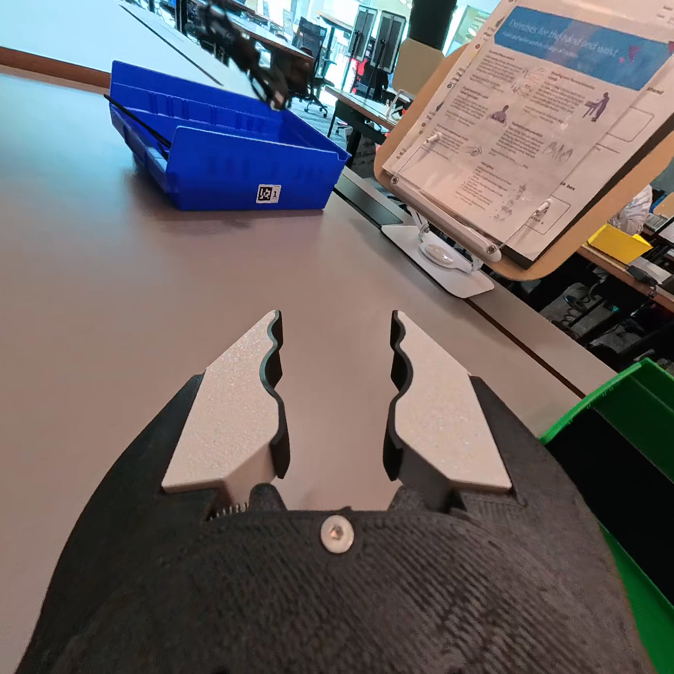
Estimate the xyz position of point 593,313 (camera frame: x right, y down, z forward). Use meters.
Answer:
(2.238, -0.204, 2.468)

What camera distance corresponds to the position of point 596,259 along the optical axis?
4.116 ft

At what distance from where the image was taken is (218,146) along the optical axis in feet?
1.129

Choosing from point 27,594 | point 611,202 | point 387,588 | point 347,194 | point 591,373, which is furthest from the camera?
point 347,194

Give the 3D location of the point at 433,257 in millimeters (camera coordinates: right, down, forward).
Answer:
(188, -155, 553)

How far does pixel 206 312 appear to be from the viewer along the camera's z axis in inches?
11.13

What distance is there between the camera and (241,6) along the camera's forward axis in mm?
3180

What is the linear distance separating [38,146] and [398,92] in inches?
81.25

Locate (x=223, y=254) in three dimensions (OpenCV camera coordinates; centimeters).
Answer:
(-14.1, -10.3, 35.2)

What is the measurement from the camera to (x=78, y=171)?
362mm

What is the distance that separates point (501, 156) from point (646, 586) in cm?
50.3

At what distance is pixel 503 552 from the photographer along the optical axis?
0.156ft

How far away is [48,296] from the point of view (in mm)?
236

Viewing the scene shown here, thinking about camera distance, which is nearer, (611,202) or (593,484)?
(593,484)

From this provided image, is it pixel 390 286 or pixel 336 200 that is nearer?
pixel 390 286

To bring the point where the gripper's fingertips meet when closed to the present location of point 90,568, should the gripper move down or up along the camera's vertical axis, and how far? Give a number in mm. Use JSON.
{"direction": "down", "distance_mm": 54}

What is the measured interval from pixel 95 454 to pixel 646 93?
0.660m

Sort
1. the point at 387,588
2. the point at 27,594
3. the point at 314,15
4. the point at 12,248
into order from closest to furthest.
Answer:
the point at 387,588
the point at 27,594
the point at 12,248
the point at 314,15

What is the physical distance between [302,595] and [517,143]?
0.537 metres

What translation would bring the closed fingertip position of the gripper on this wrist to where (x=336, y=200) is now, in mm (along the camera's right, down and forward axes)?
(-2, -277, 451)

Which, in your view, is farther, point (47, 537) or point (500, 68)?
point (500, 68)

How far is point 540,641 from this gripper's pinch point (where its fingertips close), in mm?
130

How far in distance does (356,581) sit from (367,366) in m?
0.267

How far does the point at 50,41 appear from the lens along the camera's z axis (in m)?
0.570

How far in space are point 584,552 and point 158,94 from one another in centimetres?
63.3

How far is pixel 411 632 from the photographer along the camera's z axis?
4.0cm

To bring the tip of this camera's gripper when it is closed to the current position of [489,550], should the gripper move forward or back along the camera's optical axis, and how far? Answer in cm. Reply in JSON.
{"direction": "back", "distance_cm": 10.5}
